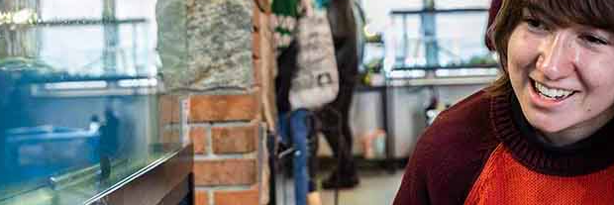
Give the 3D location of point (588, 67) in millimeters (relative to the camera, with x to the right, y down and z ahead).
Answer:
(362, -44, 1011)

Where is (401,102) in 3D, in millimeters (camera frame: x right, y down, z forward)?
(879, -2, 7383)

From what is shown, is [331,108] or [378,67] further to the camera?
[378,67]

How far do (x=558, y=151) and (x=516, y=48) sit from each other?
6.8 inches

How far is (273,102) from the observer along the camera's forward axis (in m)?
2.81

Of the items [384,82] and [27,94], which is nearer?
[27,94]

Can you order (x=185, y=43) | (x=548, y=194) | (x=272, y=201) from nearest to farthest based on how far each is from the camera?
(x=548, y=194), (x=185, y=43), (x=272, y=201)

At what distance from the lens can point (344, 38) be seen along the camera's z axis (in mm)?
5654

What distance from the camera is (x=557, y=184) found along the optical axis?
1113 millimetres

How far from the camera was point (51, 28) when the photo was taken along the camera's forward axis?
0.79 m

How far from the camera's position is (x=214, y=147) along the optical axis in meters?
2.03

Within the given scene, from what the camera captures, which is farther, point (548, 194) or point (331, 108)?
point (331, 108)

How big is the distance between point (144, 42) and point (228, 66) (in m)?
0.70

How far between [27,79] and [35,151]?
2.8 inches

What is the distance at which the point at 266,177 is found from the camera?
2395 millimetres

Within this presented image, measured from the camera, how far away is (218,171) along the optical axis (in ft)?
6.69

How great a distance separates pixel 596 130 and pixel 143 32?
732 mm

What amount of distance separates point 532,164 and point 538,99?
0.41 ft

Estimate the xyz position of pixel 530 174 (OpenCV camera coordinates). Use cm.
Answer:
(32, 10, 112)

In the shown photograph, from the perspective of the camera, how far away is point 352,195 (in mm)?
5872

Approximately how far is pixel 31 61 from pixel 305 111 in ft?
8.24

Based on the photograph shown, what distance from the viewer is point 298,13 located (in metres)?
3.05

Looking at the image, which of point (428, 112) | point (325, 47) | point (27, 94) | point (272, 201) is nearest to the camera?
point (27, 94)
